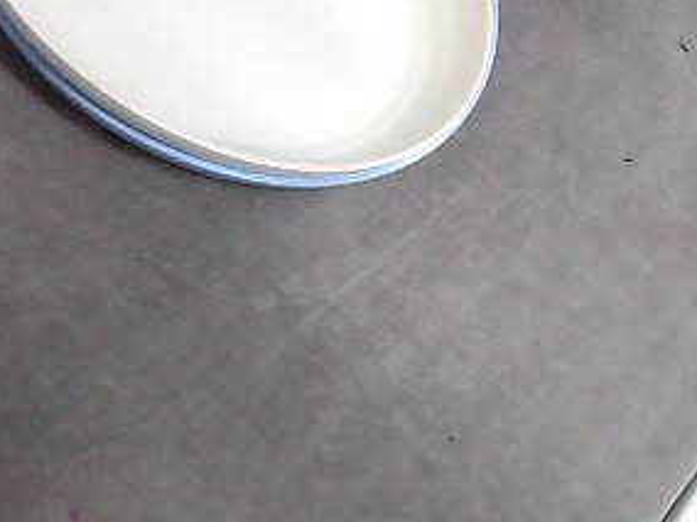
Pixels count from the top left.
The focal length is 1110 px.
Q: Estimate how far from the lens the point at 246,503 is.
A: 35.3 cm
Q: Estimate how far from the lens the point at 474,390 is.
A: 40.1 cm
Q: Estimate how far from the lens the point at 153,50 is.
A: 39.6 cm
